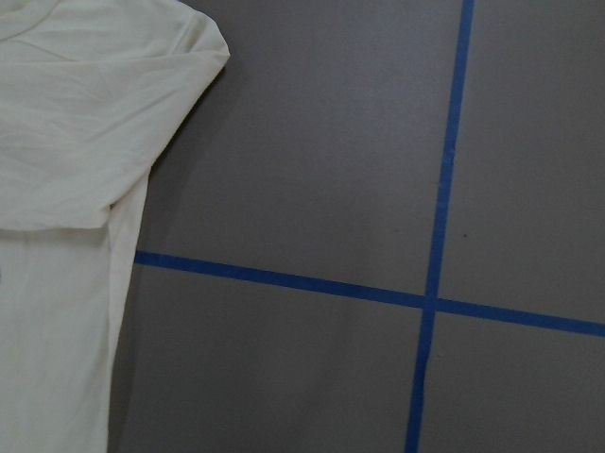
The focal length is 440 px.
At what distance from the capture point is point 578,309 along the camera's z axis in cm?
34.0

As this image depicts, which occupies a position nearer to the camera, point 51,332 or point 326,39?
point 51,332

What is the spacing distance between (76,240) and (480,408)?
33.0 cm

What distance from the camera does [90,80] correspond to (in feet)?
1.16

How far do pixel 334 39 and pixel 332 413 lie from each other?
29.8 cm

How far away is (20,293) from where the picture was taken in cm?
32.3

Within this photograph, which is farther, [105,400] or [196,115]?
[196,115]

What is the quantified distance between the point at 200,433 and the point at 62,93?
0.932 ft

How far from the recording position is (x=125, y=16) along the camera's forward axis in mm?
362

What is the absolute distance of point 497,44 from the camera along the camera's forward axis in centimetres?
37.2

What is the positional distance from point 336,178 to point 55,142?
22.3 cm

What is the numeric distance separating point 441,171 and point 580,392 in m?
0.20

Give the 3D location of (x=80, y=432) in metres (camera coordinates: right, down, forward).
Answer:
(-0.159, 0.148, 0.311)

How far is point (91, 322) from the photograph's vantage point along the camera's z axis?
1.060ft

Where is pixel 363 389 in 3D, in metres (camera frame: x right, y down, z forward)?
(0.044, 0.122, 0.324)

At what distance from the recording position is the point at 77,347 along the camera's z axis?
0.32m

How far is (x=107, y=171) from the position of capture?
13.25 inches

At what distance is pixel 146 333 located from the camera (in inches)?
12.72

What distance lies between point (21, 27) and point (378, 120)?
302 millimetres

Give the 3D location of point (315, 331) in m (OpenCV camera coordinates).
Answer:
(0.009, 0.080, 0.329)

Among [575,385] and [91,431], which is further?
[575,385]
